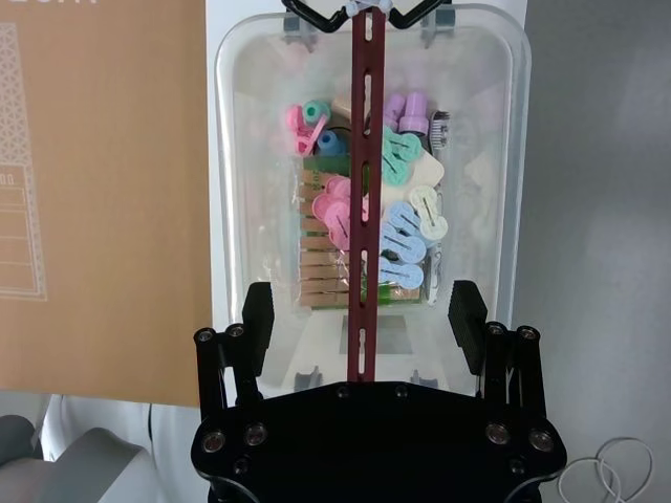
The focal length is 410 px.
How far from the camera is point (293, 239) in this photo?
40.3 centimetres

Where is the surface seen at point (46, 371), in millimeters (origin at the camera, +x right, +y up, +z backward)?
(-385, -161, -546)

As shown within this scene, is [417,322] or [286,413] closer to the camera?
[286,413]

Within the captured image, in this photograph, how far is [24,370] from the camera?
0.55 m

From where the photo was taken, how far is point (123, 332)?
525 mm

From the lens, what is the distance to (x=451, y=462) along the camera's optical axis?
0.333 ft

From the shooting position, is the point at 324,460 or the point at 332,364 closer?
the point at 324,460

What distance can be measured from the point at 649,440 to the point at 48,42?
4.674 feet

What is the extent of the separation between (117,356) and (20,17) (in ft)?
1.33

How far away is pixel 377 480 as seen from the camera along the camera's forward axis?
9.8cm

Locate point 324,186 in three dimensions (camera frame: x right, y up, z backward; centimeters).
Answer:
(-0.8, 6.2, -38.6)

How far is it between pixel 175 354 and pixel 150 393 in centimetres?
7.0

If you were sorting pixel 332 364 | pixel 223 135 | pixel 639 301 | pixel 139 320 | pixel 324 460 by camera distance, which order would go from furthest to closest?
pixel 639 301, pixel 139 320, pixel 332 364, pixel 223 135, pixel 324 460

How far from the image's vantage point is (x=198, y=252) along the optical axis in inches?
19.31

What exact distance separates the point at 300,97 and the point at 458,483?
352mm

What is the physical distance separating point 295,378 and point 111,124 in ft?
1.18

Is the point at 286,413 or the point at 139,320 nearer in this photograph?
the point at 286,413

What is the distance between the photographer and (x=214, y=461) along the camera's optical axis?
10.2 centimetres

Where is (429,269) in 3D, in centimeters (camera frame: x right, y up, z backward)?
(9.5, -1.8, -41.1)

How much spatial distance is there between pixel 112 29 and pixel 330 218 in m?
0.33

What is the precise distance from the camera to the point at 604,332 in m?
0.95

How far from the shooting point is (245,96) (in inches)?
11.74

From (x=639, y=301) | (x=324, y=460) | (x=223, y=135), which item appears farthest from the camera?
(x=639, y=301)
